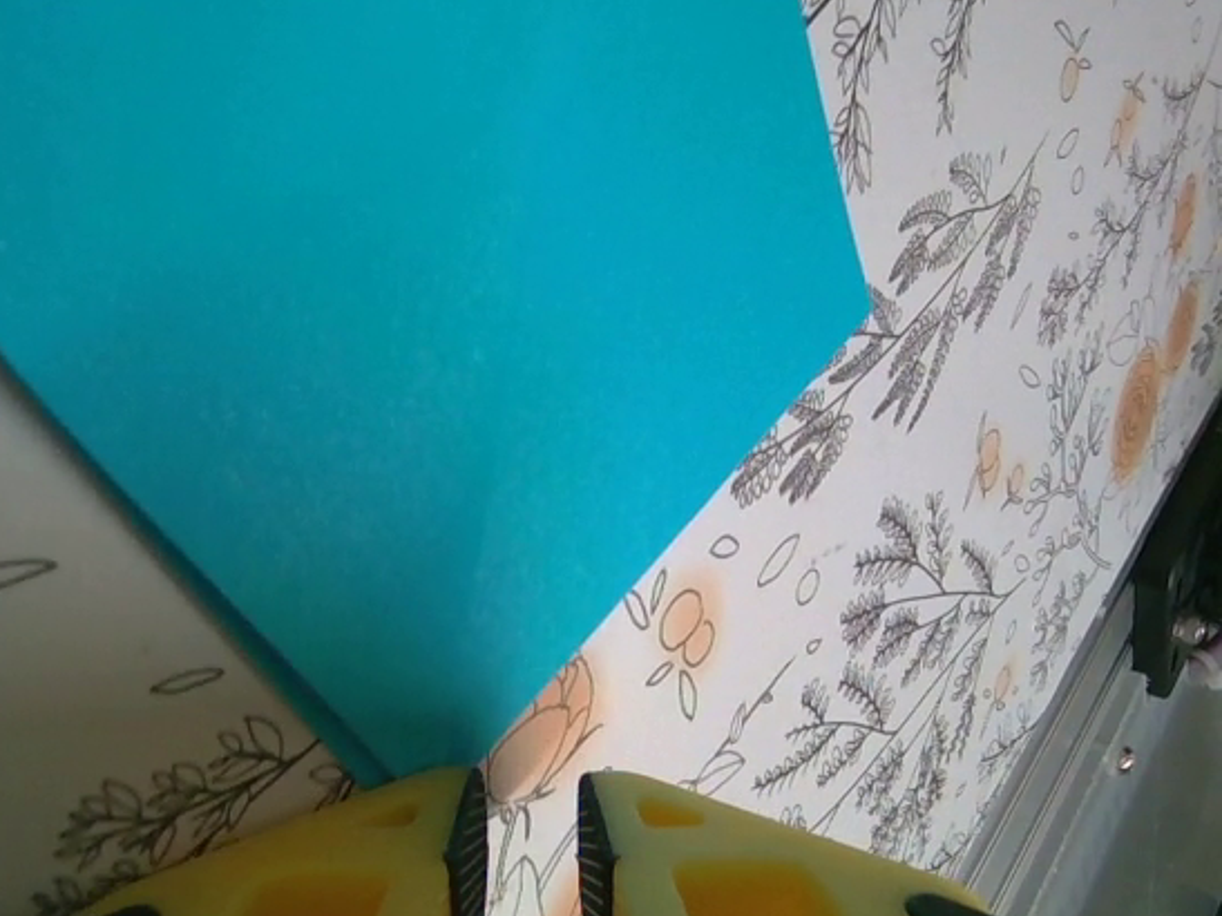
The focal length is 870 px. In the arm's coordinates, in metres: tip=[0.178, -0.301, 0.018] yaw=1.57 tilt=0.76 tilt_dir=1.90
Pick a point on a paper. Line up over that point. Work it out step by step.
Paper: at (374, 289)
Where the gripper would land: (495, 787)
Error right in the picture ≈ -0.015 m
Error up in the picture ≈ 0.055 m
Picture right, in the arm's axes = (cos(yaw), sin(yaw)) = (cos(1.57), sin(1.57)) = (0.001, 1.000)
Picture up, in the arm's axes = (-sin(yaw), cos(yaw)) = (-1.000, 0.001)
Move = error right · picture right + error up · picture up = -0.015 · (0.001, 1.000) + 0.055 · (-1.000, 0.001) = (-0.055, -0.015) m
New position = tip + move = (0.178, -0.301) + (-0.055, -0.015) = (0.123, -0.316) m
Distance to move = √((-0.055)² + (-0.015)²) = 0.057 m
Already lined up (within 0.02 m)? 0.057 ≥ 0.02, so no
